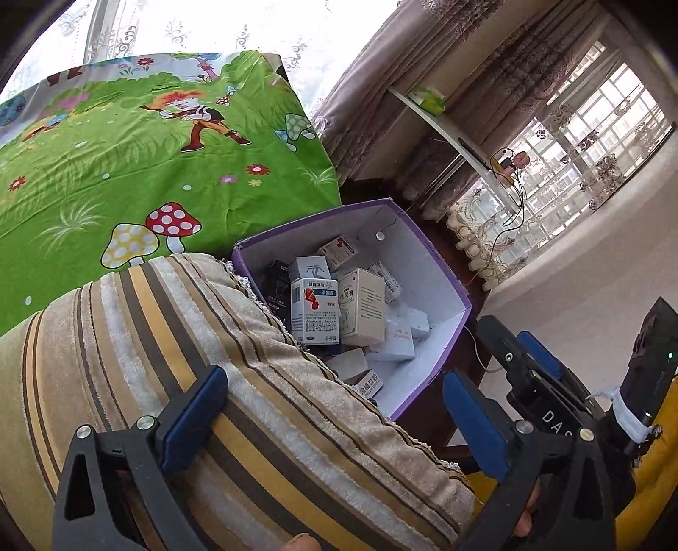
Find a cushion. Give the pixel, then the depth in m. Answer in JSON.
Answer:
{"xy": [237, 381], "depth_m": 0.114}

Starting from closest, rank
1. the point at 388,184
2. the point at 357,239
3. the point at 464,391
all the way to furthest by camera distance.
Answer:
the point at 464,391
the point at 357,239
the point at 388,184

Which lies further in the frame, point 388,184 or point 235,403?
point 388,184

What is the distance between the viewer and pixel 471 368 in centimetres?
124.0

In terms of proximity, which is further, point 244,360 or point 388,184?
point 388,184

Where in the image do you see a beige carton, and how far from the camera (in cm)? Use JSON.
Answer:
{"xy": [362, 305], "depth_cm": 33.6}

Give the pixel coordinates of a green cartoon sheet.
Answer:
(126, 153)

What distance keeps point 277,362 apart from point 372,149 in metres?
1.358

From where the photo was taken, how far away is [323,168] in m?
0.393

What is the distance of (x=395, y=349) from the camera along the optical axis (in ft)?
1.275

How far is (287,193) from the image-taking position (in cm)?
33.1

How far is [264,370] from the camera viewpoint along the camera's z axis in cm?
12.7

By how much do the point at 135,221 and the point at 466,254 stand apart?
70.35 inches

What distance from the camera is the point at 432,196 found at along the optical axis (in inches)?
60.53

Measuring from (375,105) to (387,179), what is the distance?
81.7cm

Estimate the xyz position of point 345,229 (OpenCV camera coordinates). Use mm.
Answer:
(20, -109, 438)

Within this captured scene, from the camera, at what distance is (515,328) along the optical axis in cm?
104.6

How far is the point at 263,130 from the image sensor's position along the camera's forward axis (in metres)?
0.368

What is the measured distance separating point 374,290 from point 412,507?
28.7 centimetres

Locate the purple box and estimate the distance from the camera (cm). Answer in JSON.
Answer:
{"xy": [440, 271], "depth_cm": 43.0}

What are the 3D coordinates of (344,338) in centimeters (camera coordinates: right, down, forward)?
(1.4, 5.9, 34.4)
